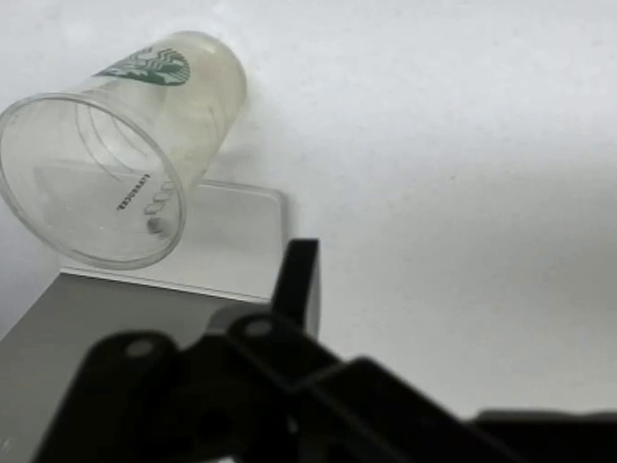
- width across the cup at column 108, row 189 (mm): 127
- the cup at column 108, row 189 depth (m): 0.379
